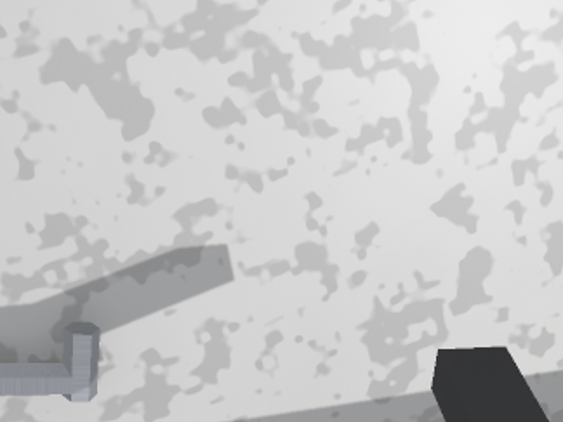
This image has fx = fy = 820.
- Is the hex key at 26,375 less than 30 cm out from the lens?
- Yes.
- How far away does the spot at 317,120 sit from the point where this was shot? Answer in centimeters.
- Around 20.7 cm.
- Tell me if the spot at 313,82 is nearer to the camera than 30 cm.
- Yes.
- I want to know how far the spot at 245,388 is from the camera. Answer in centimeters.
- Around 22.3 cm.
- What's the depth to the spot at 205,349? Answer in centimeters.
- Around 21.7 cm.
